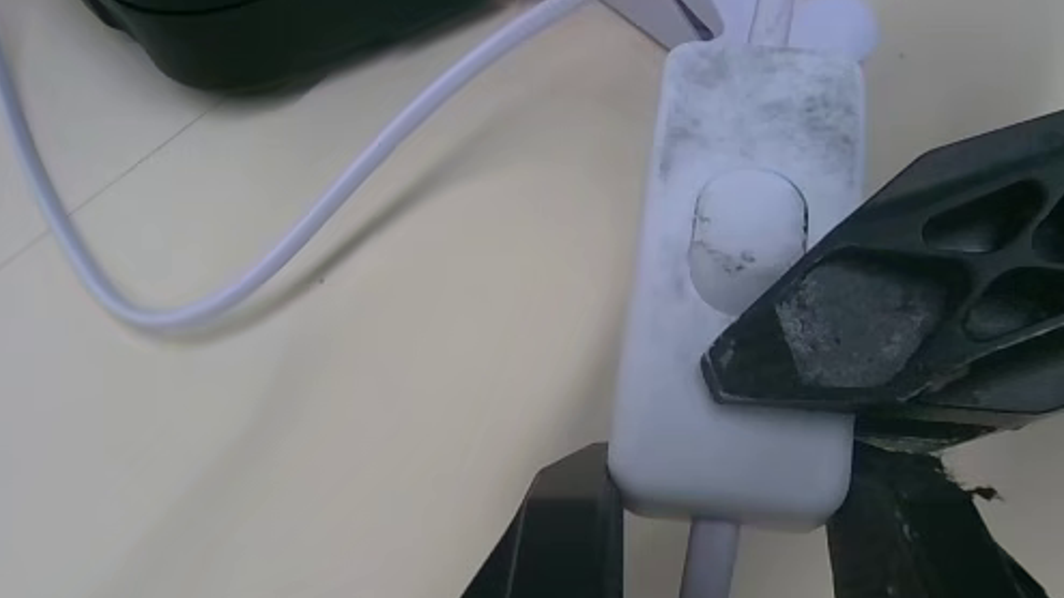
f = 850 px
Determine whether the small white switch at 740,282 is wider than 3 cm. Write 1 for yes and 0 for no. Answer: 0
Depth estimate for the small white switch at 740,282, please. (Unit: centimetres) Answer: 8.6 cm
